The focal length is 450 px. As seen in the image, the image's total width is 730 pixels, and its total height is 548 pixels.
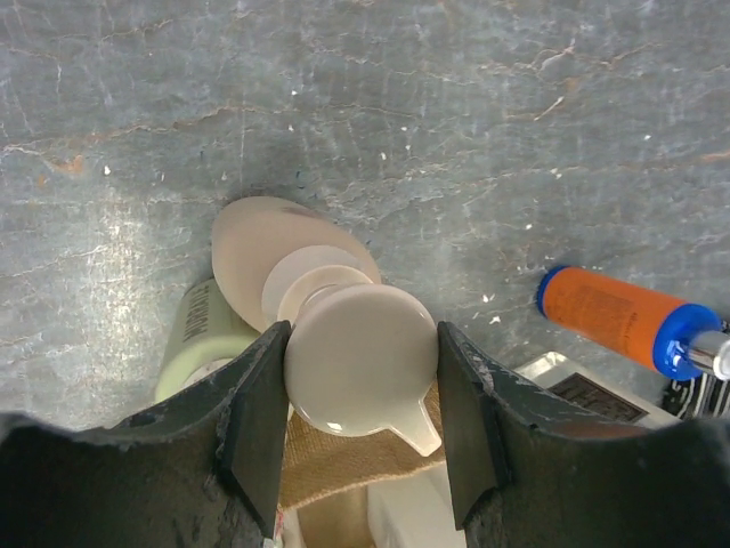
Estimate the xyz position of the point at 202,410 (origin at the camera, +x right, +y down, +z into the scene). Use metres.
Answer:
(-0.030, 0.024, 0.079)

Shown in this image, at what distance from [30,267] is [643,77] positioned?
1.690 ft

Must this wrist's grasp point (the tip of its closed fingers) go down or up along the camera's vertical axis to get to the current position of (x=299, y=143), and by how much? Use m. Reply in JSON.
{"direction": "up", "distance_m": 0.112}

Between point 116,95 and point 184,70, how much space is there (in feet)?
0.146

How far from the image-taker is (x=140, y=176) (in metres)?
0.292

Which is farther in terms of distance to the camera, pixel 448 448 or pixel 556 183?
pixel 556 183

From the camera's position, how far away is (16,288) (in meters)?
0.284

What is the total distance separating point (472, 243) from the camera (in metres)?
0.385

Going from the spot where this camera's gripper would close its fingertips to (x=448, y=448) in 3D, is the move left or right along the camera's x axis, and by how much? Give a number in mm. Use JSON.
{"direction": "right", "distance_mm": 23}

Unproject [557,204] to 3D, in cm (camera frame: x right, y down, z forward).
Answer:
(16.9, -6.2, 40.5)

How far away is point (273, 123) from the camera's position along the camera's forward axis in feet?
1.020

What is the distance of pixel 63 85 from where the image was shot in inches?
10.53

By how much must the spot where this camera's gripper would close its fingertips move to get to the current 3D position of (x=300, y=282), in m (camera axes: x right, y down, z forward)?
(-0.025, -0.016, 0.020)

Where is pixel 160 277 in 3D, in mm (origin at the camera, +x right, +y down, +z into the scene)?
(-148, 3, 311)

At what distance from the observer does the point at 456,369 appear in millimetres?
108

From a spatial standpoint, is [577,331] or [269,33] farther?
[577,331]

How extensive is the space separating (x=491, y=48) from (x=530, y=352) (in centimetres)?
27.6

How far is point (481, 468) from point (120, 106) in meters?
0.302

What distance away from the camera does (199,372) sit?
0.203m

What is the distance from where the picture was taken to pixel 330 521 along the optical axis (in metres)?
0.404

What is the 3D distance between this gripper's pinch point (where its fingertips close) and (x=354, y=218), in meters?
0.206

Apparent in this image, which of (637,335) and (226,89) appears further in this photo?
(637,335)

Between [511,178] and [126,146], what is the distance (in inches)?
11.65

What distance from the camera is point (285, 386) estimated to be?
0.408 ft

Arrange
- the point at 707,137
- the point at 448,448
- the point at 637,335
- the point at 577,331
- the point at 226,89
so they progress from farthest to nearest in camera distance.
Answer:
the point at 707,137 → the point at 577,331 → the point at 637,335 → the point at 226,89 → the point at 448,448

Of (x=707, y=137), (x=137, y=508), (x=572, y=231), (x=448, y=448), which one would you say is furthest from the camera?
(x=707, y=137)

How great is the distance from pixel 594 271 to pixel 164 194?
389 mm
